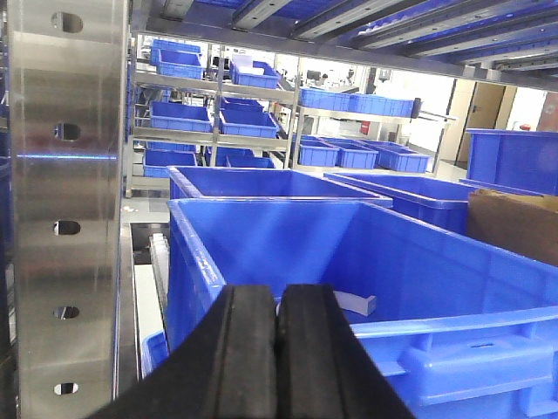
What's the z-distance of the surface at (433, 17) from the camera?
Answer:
approximately 836 mm
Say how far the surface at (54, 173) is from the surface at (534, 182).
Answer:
approximately 1172 mm
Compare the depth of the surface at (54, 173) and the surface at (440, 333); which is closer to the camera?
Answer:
the surface at (54, 173)
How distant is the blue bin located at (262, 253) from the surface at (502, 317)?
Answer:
approximately 434 mm
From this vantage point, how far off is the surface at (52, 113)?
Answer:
approximately 203 mm
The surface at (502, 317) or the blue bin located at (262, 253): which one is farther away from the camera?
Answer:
the blue bin located at (262, 253)
